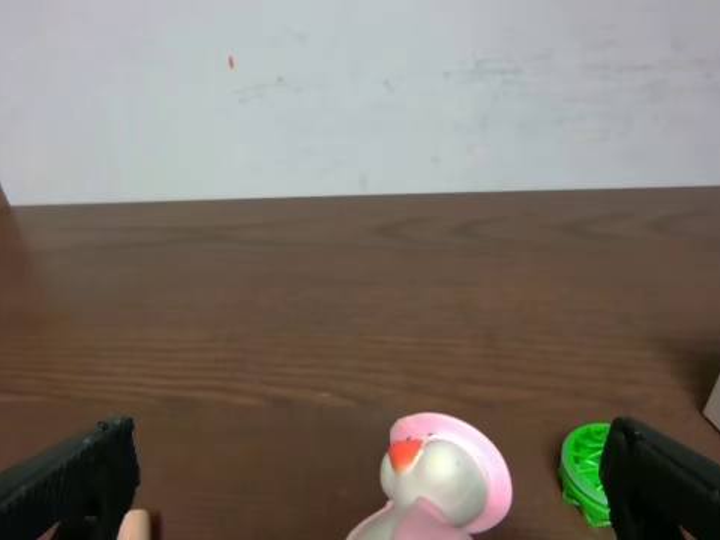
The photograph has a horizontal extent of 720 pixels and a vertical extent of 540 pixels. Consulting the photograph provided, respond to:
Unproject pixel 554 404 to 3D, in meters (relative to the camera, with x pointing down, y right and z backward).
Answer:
(0.087, 0.126, -0.313)

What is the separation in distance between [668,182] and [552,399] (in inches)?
16.01

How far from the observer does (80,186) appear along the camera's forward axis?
2.113 feet

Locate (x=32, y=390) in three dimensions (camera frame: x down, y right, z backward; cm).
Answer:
(8.8, -23.8, -35.2)

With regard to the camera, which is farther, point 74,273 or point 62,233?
point 62,233

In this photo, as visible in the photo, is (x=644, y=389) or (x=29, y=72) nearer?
(x=644, y=389)

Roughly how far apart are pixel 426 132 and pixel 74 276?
0.411 metres

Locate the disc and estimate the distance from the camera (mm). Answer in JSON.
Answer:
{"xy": [581, 473], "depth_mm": 245}

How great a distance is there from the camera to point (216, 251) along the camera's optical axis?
51.7cm

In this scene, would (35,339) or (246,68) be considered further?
(246,68)

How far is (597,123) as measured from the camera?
1.807ft

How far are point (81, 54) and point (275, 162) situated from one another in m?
0.248

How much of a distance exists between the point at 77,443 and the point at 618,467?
0.095 metres

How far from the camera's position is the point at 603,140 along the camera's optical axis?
560 mm

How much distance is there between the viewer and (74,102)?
587mm

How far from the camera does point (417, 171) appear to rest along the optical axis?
0.596 m

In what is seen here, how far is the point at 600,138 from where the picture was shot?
0.559m

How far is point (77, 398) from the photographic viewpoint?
34.3 centimetres

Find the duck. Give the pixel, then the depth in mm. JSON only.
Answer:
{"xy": [446, 479], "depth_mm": 224}
